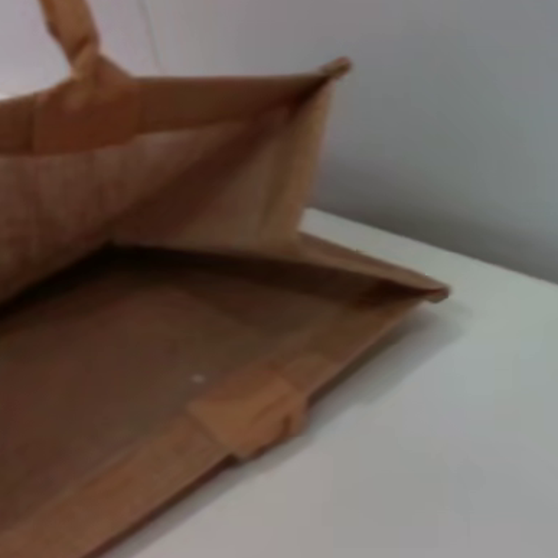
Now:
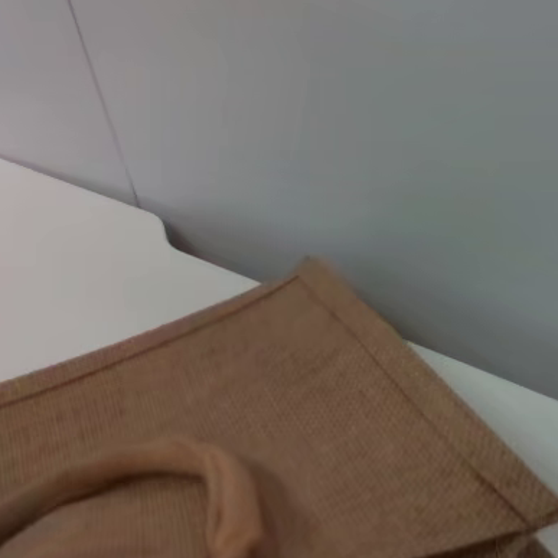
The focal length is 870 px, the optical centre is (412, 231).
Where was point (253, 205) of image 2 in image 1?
hidden
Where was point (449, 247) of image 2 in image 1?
[496, 162]
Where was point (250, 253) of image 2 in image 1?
hidden
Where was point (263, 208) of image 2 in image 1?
hidden
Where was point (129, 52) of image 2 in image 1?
out of view
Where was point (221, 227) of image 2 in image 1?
hidden
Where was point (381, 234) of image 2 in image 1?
[427, 155]
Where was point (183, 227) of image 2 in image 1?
hidden
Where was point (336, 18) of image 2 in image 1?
out of view
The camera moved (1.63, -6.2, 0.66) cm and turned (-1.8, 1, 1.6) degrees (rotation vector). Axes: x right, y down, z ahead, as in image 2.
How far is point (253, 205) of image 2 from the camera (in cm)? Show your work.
In image 1: hidden, so can't triangulate
Depth ≈ 57.0 cm
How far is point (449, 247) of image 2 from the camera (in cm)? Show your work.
In image 1: (496, 162)
Lens distortion: small
Corrected for the turn = (496, 162) rotated by (1.8, -1, -1.6) degrees = (479, 132)
Parallax in y = 132 - 247 = -115 px
Pixels from centre = 132 - 231 = -99 px
Depth = (focal length · move down - pixels from centre · move ahead) / parallax = (870 · (-6.2) - (-99) · 0.66) / (-115) = (-5394 - (-65.34)) / (-115) = -5328.66 / (-115) = 46.3 cm
